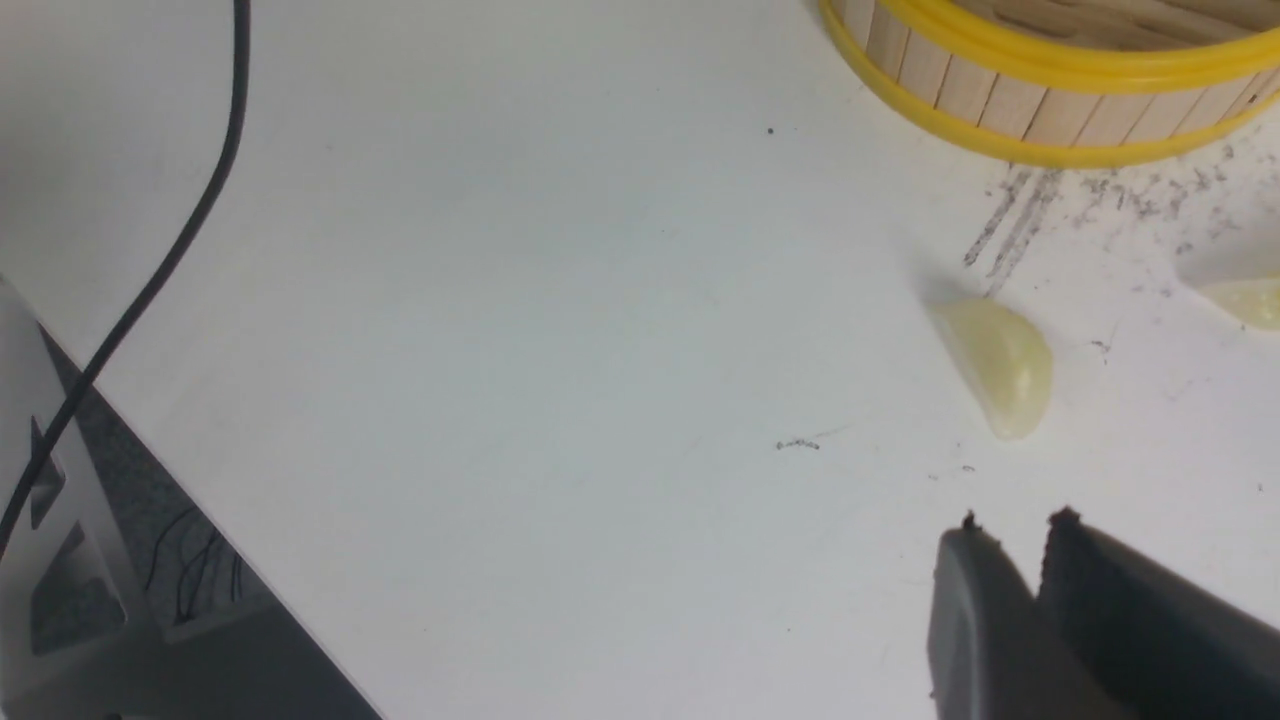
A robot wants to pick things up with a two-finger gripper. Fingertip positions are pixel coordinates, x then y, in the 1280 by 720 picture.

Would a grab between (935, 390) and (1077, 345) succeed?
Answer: Yes

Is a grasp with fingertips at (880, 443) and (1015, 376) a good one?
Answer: No

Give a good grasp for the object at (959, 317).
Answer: [[940, 378], [1062, 335]]

